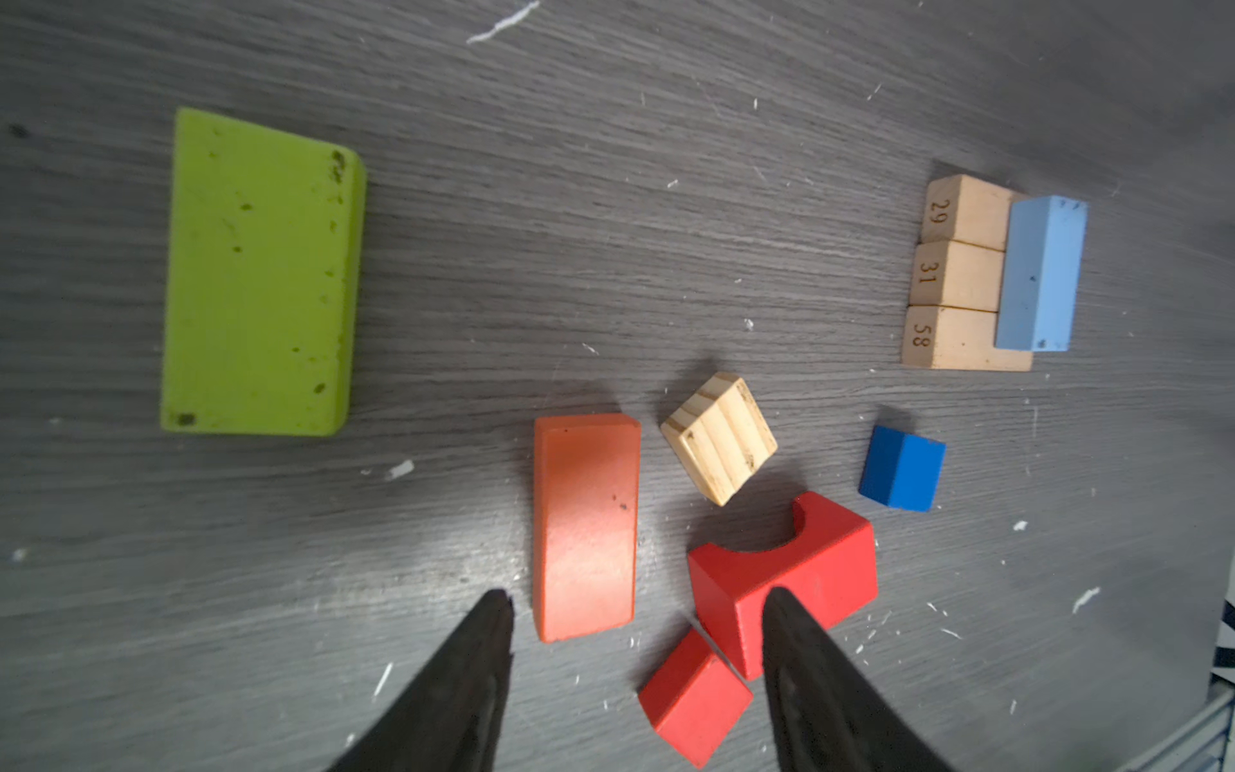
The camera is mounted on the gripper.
The real width of the dark blue cube near [902, 468] is roughly 3.1 centimetres.
Measured from the camera, the orange block near [583, 529] is 12.3 centimetres away.
The camera sees the green block near [262, 275] at a depth of 9.0 centimetres.
The segment joining the dark blue cube near [902, 468] and the red arch near [821, 567] has a length of 6.4 centimetres.
The direct distance between the orange block near [583, 529] and the ridged block near [718, 439] works out to 5.0 centimetres.
Between the dark blue cube near [902, 468] and the red cube near [696, 699], the one that lies farther from the camera is the dark blue cube.
The depth of the red arch near [821, 567] is 14.4 centimetres.
